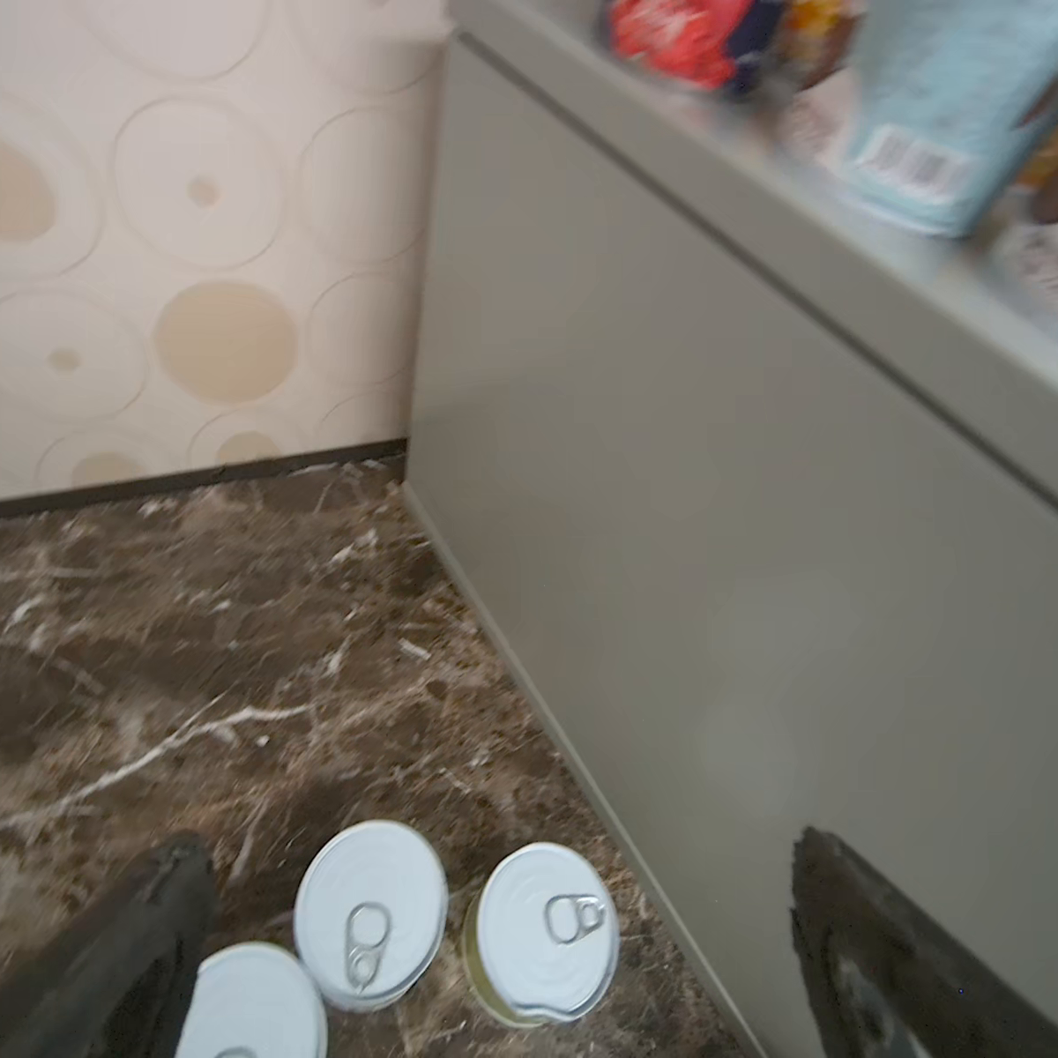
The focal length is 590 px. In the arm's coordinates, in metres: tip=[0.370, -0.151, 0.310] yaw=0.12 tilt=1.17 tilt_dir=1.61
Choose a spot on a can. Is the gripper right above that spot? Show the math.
Can: pixel (371, 890)
Going straight down, the gripper lands at: (394, 996)
Offset right in the picture ≈ -0.016 m
Offset up in the picture ≈ 0.041 m
Picture right, in the arm's axes = (cos(yaw), sin(yaw)) = (cos(0.12), sin(0.12)) = (0.993, 0.120)
Picture up, in the arm's axes = (-sin(yaw), cos(yaw)) = (-0.120, 0.993)
Move = offset right × picture right + offset up × picture up = -0.016 × (0.993, 0.120) + 0.041 × (-0.120, 0.993) = (-0.021, 0.039) m
Target = tip + move = (0.370, -0.151) + (-0.021, 0.039) = (0.349, -0.112) m
Length of the move = √((-0.021)² + 0.039²) = 0.044 m
Lined up (within 0.02 m)? 0.044 ≥ 0.02, so no
